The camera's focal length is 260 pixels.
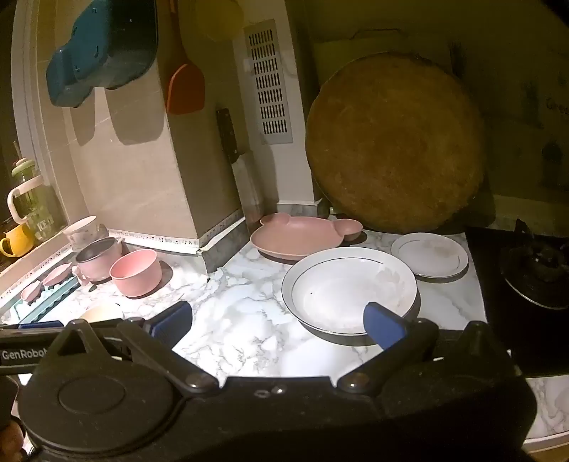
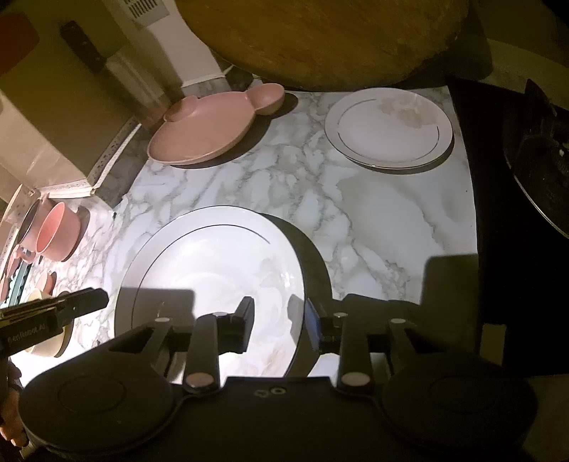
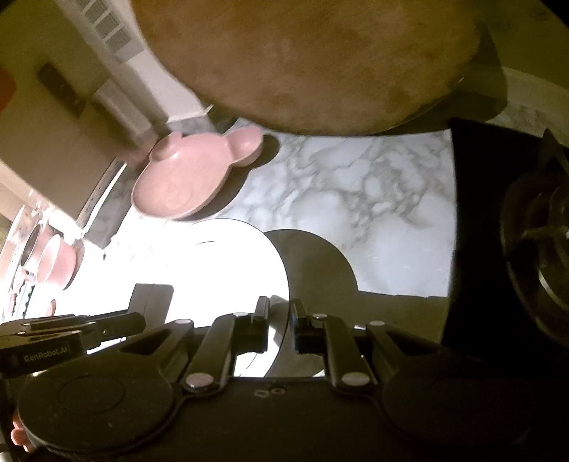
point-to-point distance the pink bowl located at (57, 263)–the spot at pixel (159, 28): 42.8 cm
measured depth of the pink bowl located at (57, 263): 36.6 cm
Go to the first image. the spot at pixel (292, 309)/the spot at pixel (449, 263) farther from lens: the spot at pixel (449, 263)
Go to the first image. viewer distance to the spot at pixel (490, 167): 48.2 cm
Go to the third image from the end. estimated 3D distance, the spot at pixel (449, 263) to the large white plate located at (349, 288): 20.1 cm
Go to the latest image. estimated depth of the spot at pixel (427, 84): 19.9 cm
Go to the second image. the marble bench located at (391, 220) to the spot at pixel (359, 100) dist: 18.6 cm
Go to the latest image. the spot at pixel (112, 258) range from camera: 37.7 cm
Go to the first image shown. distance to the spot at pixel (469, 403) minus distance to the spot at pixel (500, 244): -37.8 cm
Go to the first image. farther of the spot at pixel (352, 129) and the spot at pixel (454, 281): the spot at pixel (352, 129)
